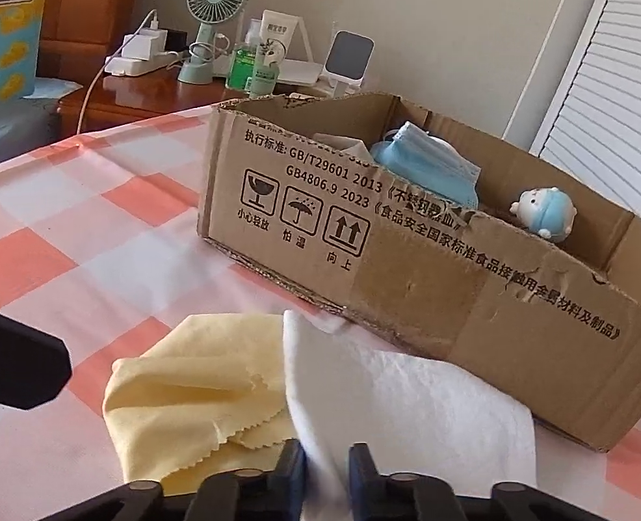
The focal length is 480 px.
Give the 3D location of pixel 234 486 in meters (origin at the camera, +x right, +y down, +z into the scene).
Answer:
(-0.016, 0.041, 0.082)

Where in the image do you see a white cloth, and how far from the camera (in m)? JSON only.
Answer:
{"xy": [395, 396], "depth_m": 0.182}

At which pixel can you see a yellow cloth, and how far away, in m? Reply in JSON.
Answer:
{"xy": [188, 377], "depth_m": 0.153}

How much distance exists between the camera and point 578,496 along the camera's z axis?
0.17 meters

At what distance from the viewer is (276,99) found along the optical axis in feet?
0.90

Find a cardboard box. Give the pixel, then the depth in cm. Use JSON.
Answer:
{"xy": [472, 298], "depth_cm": 20.2}

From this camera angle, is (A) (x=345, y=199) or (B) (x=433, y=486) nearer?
(B) (x=433, y=486)

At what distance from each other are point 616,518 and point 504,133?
93.9cm

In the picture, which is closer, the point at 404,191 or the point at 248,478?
the point at 248,478

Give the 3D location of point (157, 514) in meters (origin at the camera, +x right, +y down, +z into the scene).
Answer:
(-0.029, 0.044, 0.074)

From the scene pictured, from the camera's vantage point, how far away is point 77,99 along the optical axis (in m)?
0.62

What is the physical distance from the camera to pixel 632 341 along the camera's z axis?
0.17m

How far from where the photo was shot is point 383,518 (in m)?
0.08

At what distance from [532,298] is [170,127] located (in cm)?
34.2

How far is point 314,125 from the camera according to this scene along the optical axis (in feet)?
1.07

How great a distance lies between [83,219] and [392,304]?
18.3cm

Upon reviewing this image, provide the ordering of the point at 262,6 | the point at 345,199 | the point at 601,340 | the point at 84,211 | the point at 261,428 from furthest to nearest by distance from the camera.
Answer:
the point at 262,6 → the point at 84,211 → the point at 345,199 → the point at 601,340 → the point at 261,428

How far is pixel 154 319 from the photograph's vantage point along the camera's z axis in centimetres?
20.9

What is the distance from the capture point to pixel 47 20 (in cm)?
72.1

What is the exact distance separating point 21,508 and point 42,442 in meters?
0.03
